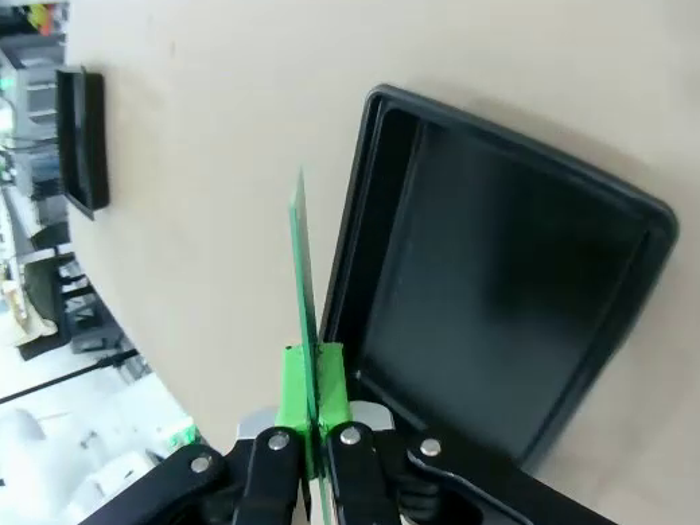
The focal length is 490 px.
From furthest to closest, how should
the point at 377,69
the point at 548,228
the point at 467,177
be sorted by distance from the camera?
the point at 377,69 → the point at 467,177 → the point at 548,228

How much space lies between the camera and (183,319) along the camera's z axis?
470 millimetres

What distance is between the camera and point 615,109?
0.161 metres

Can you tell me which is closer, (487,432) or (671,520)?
(671,520)

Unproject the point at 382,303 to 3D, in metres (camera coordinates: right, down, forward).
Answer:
(0.018, 0.023, 0.270)

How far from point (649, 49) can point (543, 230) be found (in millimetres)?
87

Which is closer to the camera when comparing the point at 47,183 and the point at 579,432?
the point at 579,432

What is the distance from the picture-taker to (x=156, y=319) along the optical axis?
52.6 centimetres

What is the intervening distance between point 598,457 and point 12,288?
250.0cm

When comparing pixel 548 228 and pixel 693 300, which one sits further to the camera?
pixel 548 228

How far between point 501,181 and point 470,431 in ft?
0.438

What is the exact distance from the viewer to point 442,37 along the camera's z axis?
0.204 m

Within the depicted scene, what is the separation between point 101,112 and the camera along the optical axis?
499mm

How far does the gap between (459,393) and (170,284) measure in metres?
0.333

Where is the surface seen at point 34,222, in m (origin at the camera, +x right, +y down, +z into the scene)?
(-1.759, -0.213, 2.323)

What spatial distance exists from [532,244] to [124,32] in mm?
452

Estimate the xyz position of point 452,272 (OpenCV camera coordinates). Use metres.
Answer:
(0.050, 0.005, 0.233)

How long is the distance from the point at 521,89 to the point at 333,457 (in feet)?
0.528

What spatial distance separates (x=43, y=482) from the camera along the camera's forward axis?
2.054 feet

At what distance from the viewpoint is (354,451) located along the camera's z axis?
0.331ft

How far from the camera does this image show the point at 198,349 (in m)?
0.464

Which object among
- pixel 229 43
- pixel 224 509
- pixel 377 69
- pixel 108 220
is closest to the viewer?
pixel 224 509

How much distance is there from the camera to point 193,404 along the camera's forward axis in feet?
1.692
